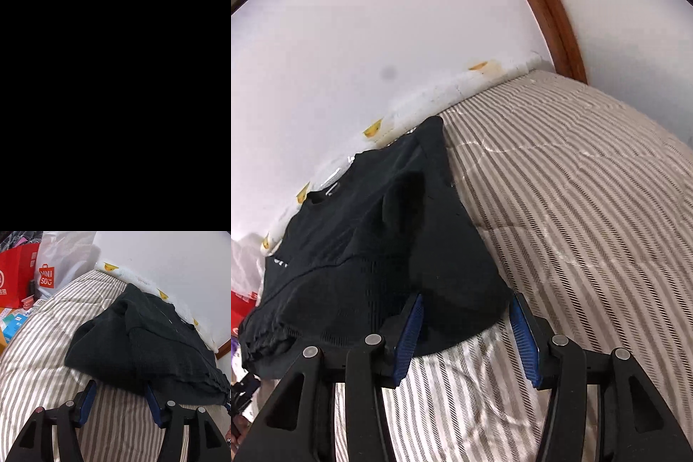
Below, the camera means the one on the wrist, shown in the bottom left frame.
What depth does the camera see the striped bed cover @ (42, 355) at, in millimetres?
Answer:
about 110 millimetres
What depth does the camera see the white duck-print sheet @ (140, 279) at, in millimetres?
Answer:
about 368 millimetres
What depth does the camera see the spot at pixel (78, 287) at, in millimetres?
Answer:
about 224 millimetres
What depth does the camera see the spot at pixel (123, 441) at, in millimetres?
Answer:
about 89 millimetres
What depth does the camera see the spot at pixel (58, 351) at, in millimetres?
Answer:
about 123 millimetres
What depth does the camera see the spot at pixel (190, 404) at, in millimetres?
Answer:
about 144 millimetres
